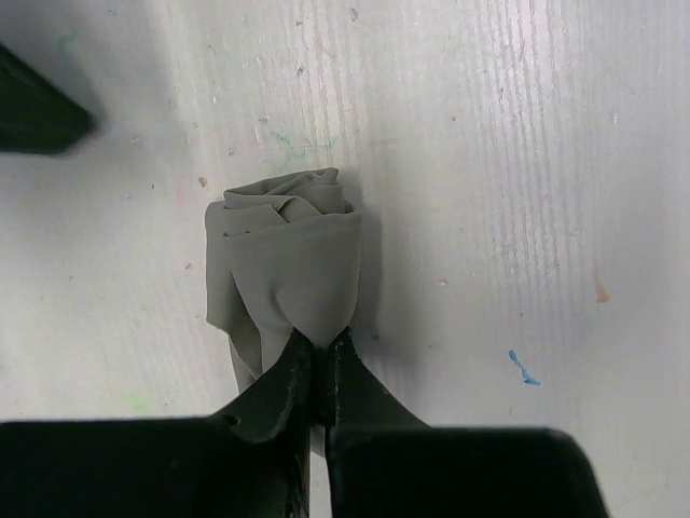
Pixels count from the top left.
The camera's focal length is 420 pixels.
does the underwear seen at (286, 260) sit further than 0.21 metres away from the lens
no

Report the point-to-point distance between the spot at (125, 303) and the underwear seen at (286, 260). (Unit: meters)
0.087

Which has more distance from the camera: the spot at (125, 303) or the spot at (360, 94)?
spot at (125, 303)

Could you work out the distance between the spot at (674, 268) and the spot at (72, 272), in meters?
0.219

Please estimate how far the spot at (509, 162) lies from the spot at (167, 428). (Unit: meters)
0.126

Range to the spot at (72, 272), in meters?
0.169

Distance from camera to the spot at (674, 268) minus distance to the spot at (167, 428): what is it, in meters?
0.099

